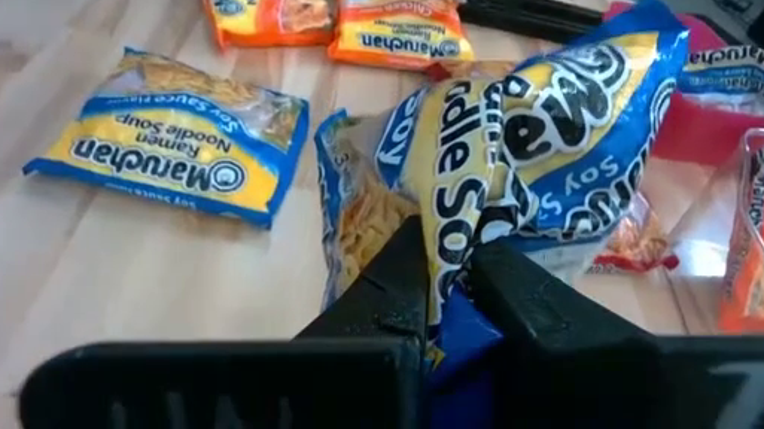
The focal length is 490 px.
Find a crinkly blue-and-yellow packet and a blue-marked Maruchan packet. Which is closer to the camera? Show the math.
Crinkly blue-and-yellow packet: pixel (185, 139), depth ≈ 28.7 cm
Blue-marked Maruchan packet: pixel (737, 79), depth ≈ 42.4 cm
Comparison: 28.7 < 42.4
Answer: crinkly blue-and-yellow packet
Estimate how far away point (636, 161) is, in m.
0.104
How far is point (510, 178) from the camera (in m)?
0.093
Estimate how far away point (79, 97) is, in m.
0.332
